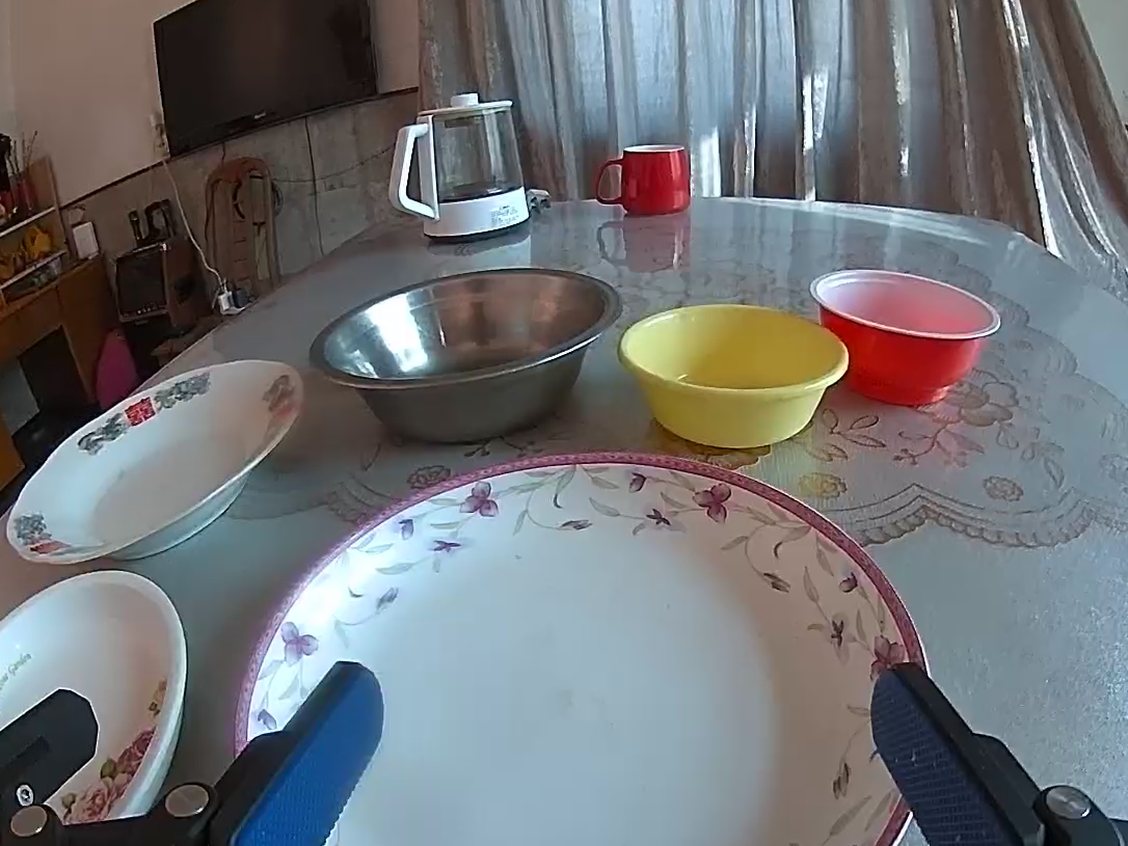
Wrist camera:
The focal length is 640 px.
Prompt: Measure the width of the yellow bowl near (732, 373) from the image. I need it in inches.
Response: ~3.8 inches.

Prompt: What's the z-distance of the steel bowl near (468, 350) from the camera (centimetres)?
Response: ~37.7 centimetres.

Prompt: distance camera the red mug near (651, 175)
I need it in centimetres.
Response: ~72.5 centimetres.

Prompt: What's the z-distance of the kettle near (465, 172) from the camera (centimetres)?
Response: ~66.9 centimetres.

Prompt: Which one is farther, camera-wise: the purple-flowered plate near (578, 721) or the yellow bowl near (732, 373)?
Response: The yellow bowl.

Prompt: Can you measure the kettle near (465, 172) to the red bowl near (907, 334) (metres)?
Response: ~0.575 metres.

